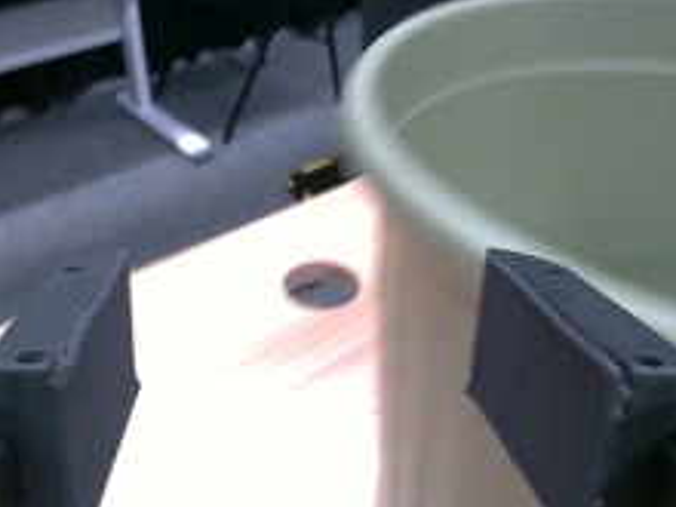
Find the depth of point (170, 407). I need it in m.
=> Depth: 0.349 m.
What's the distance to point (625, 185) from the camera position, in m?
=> Point (625, 185) sits about 0.303 m away.
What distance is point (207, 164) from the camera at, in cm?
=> Approximately 185.9 cm.
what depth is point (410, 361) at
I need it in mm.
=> About 205 mm from the camera.
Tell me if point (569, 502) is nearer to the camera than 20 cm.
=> Yes
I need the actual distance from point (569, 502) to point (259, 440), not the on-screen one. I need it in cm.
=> Roughly 26.5 cm in a straight line.
